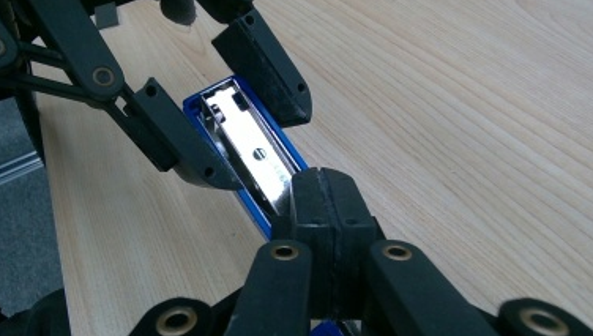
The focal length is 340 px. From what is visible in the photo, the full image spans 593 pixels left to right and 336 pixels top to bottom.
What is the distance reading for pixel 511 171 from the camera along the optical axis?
176 millimetres

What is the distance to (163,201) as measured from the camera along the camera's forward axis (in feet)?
0.604

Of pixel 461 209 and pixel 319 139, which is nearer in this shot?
pixel 461 209

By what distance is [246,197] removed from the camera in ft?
0.338

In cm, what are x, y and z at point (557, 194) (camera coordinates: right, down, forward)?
(12.5, 1.3, 16.6)

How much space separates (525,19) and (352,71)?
141mm

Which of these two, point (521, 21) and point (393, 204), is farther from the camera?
point (521, 21)

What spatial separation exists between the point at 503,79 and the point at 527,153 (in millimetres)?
62

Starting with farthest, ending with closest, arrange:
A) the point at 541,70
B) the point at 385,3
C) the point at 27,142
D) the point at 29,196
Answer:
the point at 27,142 → the point at 29,196 → the point at 385,3 → the point at 541,70

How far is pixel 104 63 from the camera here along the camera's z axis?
0.288 feet

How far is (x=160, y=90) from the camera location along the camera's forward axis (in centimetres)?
9.4

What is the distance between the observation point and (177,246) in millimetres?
166

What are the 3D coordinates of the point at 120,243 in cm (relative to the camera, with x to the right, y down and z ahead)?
(-8.9, 3.8, 17.0)

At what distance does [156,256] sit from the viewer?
0.164 meters

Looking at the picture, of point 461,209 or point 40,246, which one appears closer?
point 461,209

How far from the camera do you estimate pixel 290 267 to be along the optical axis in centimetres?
6.5

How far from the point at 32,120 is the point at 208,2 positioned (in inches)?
8.38

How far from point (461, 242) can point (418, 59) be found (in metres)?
0.140

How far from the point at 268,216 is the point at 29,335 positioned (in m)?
0.227

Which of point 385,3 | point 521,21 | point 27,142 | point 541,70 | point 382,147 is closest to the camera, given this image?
point 382,147

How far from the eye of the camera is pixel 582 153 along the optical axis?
179 mm

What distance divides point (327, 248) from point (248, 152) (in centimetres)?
5.3

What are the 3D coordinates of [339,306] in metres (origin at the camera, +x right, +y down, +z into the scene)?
(0.010, 0.032, 0.079)
